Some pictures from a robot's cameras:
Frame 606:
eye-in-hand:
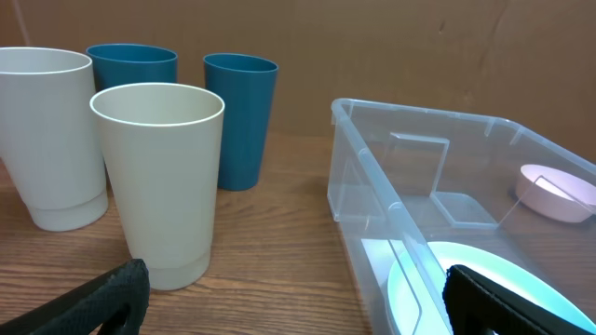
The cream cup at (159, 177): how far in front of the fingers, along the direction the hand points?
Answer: 0.112 m
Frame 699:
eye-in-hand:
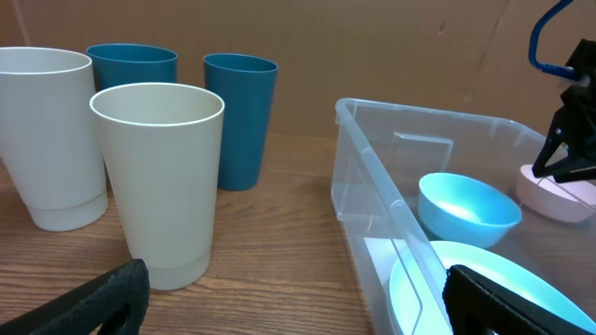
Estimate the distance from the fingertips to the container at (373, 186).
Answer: 0.162 m
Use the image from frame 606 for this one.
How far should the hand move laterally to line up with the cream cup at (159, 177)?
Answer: left 0.095 m
